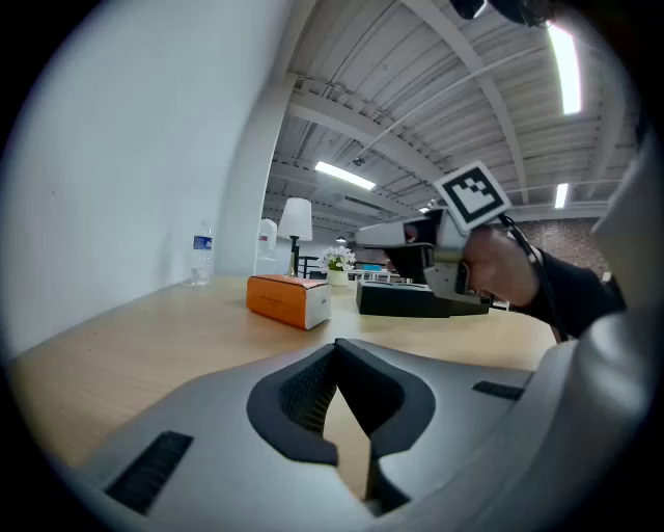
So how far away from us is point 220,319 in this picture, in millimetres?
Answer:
231 millimetres
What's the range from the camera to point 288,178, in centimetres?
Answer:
289.6 centimetres
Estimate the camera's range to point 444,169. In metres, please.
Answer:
2.227 metres
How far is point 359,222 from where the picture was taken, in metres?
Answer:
4.237 metres
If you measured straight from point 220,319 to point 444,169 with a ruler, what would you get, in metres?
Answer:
3.495 metres
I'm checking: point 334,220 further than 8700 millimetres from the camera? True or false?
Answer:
False
